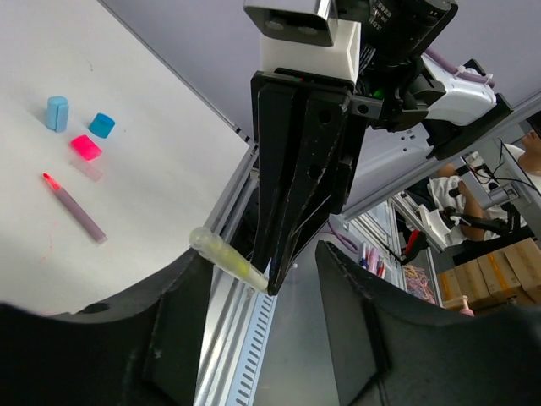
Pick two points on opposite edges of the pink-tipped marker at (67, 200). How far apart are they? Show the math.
Real span ≈ 10.5 cm
Opposite edges: (43, 173), (103, 241)
Span in the image = √((103 − 43)² + (241 − 173)²) = 91 px
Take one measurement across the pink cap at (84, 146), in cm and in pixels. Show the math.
Real span ≈ 3.5 cm
Opposite edges: (76, 138), (95, 157)
Span in the image = √((95 − 76)² + (157 − 138)²) = 27 px
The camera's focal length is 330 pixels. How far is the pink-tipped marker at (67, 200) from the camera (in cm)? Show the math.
Depth = focal length × real span ÷ span in the image = 330 × 10.5 ÷ 91 = 38.1 cm
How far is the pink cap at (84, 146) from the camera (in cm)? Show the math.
Depth = focal length × real span ÷ span in the image = 330 × 3.5 ÷ 27 = 42.8 cm
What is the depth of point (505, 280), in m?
3.238
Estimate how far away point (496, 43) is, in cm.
62.3
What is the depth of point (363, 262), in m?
0.841
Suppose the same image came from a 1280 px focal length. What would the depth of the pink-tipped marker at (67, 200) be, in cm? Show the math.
Depth = focal length × real span ÷ span in the image = 1280 × 10.5 ÷ 91 = 147.7 cm
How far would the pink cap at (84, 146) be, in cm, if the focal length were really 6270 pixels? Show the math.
Depth = focal length × real span ÷ span in the image = 6270 × 3.5 ÷ 27 = 812.8 cm
